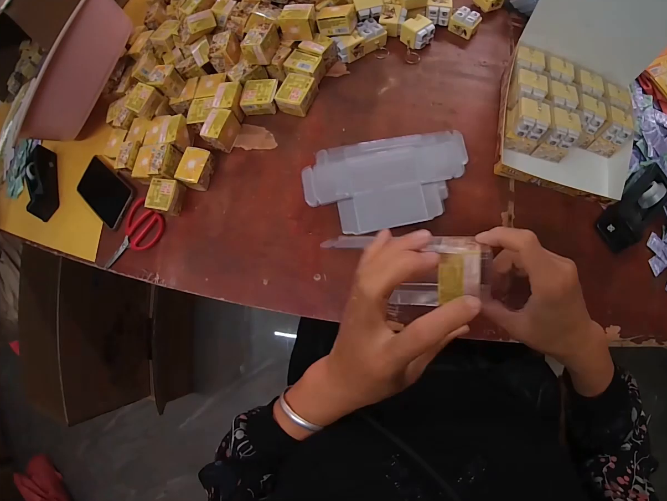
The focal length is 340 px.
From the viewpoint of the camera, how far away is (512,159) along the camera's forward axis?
422 mm

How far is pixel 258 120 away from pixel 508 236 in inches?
15.80

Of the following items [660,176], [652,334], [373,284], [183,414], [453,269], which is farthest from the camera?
[183,414]

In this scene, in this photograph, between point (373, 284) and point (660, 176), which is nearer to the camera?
point (373, 284)

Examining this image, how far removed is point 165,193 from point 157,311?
1.689 ft

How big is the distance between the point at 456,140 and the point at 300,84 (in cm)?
23.6

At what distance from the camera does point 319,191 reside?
422mm

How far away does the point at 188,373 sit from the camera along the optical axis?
1045mm

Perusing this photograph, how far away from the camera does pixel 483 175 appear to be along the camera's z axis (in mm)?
431

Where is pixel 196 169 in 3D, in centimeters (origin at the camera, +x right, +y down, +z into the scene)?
(-19.7, -11.1, 44.3)

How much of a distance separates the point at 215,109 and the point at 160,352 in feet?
2.330

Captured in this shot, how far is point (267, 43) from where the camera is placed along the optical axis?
0.413 m

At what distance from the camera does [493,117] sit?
0.448 meters

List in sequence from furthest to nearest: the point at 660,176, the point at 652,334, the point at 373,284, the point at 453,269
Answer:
the point at 652,334, the point at 660,176, the point at 453,269, the point at 373,284

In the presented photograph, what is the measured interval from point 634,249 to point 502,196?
0.247 m

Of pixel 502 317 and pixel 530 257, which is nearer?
pixel 530 257

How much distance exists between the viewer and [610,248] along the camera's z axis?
1.249 feet

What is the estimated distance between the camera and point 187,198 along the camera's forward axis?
1.571ft

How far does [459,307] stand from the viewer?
203 mm

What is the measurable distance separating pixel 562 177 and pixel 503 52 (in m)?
0.256

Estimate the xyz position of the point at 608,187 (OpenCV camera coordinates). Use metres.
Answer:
(0.424, -0.102, 0.397)

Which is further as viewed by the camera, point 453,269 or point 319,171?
point 319,171

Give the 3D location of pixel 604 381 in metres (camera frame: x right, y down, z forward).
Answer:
(0.255, 0.132, 0.232)
